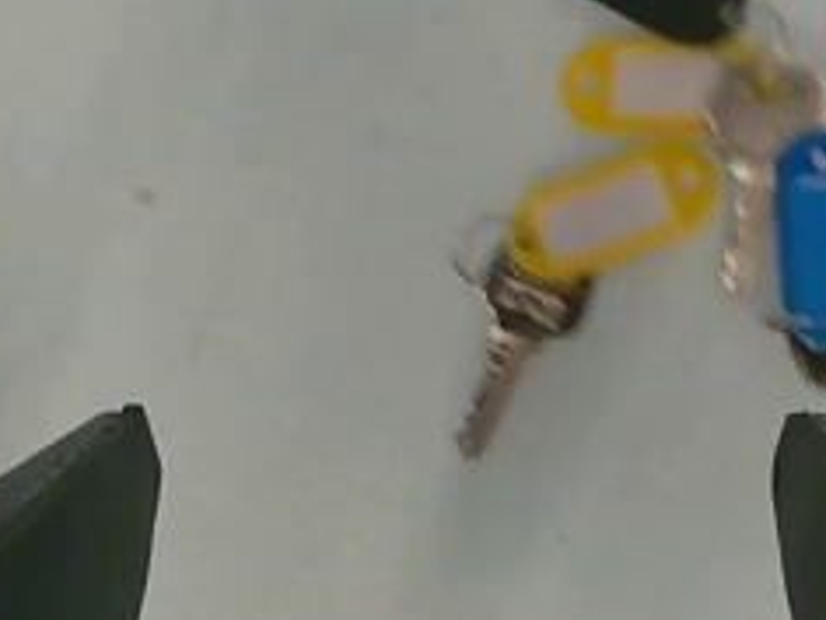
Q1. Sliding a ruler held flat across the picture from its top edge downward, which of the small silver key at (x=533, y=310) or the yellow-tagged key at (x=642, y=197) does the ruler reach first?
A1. the yellow-tagged key

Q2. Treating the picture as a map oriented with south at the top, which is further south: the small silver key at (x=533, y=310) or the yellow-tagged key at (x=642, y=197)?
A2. the yellow-tagged key

